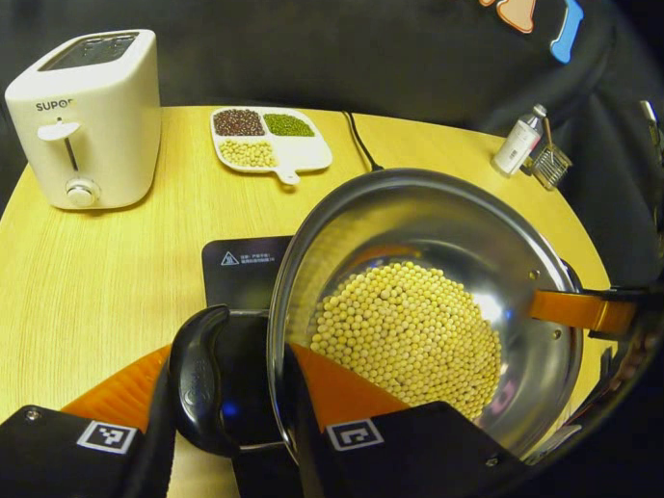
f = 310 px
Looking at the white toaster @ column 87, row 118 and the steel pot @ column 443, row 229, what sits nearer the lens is the white toaster.
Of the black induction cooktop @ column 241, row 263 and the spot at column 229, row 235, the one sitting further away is the spot at column 229, row 235.
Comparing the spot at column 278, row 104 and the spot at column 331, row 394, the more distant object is the spot at column 278, row 104.
